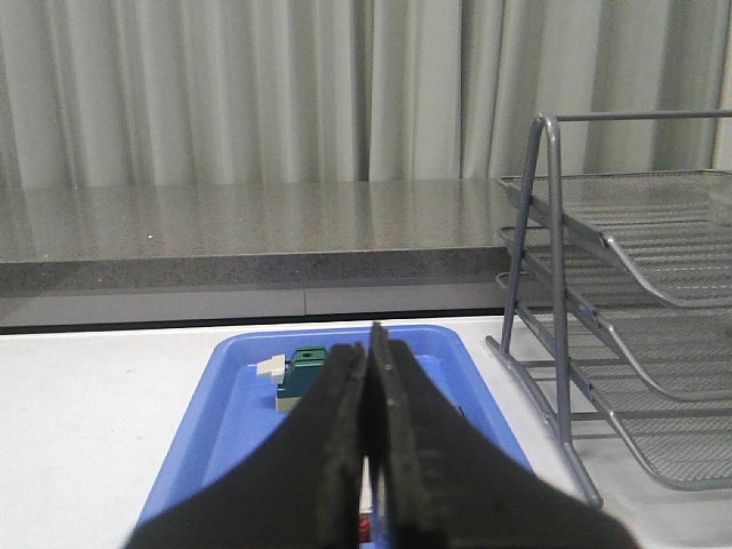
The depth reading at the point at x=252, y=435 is 19.2 inches.
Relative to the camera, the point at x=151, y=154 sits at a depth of 51.0 inches.
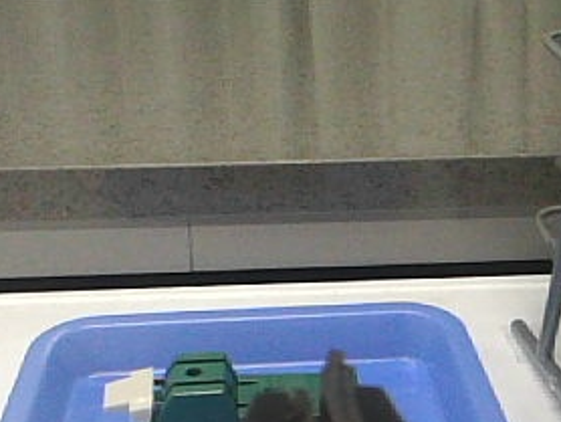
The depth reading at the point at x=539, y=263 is 29.2 inches.
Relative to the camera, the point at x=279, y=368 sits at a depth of 24.0 inches.
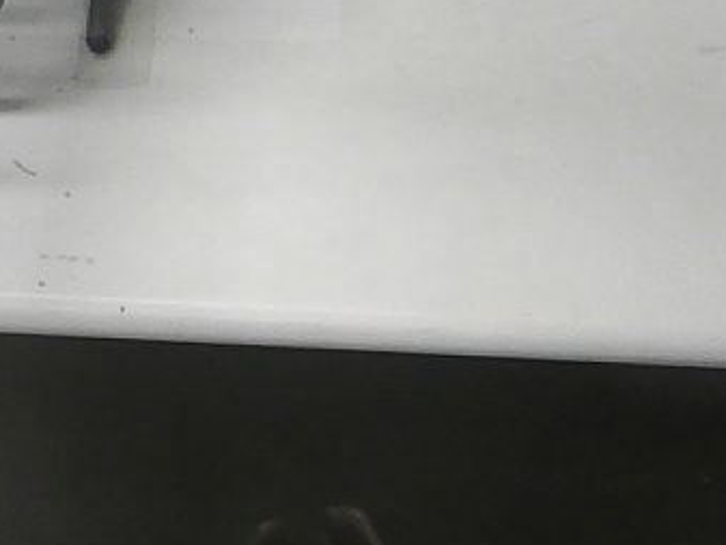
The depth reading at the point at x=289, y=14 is 17.0 inches.
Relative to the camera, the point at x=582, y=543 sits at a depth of 41.4 inches.
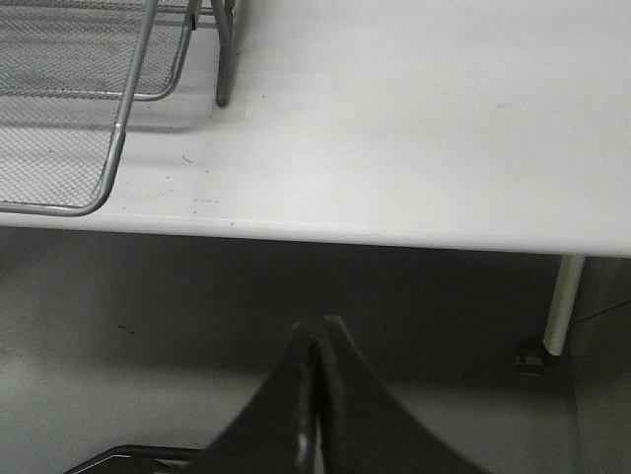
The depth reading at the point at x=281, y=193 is 15.5 inches.
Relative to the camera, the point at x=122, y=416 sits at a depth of 40.3 inches.
